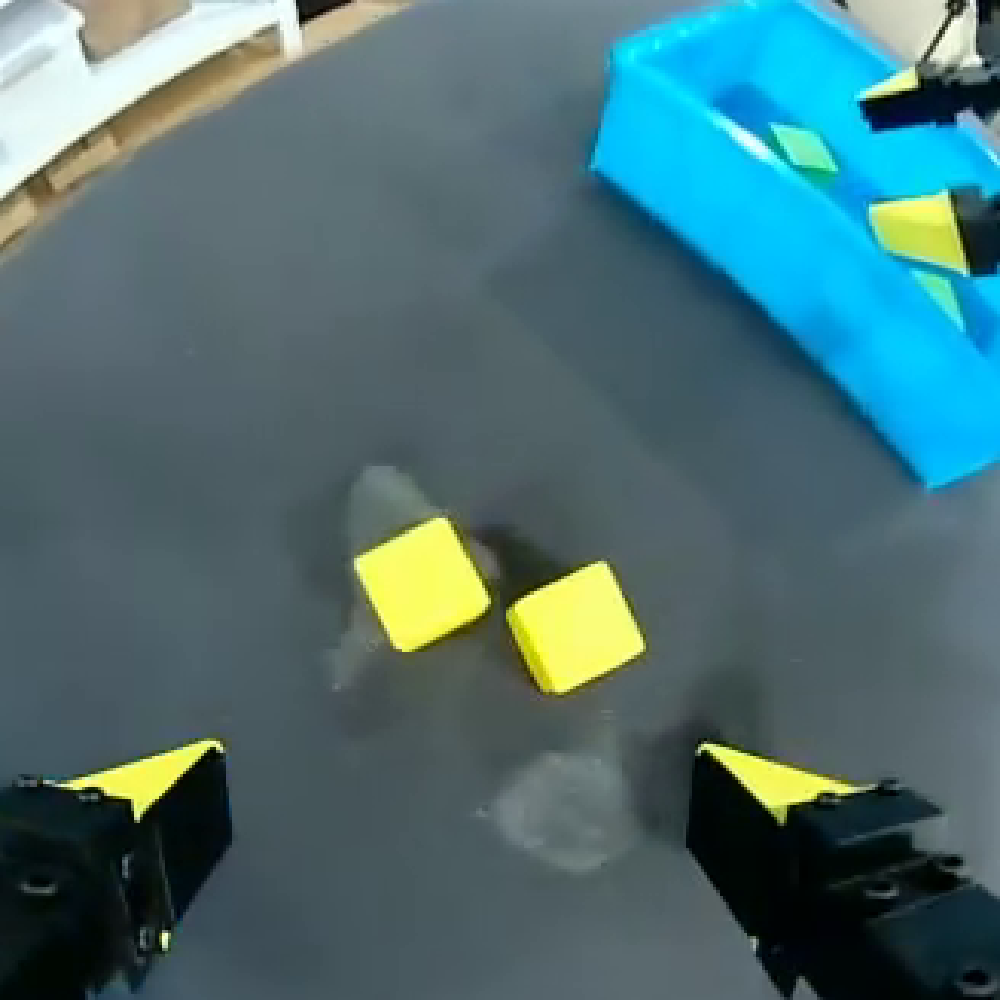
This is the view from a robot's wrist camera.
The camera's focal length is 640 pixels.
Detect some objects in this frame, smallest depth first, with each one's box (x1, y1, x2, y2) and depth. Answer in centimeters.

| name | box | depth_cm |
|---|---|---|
| yellow cube | [506, 561, 646, 695] | 18.3 |
| yellow cube | [354, 518, 491, 652] | 18.4 |
| green block | [771, 122, 838, 174] | 23.9 |
| brown cardboard box | [43, 128, 122, 192] | 109.3 |

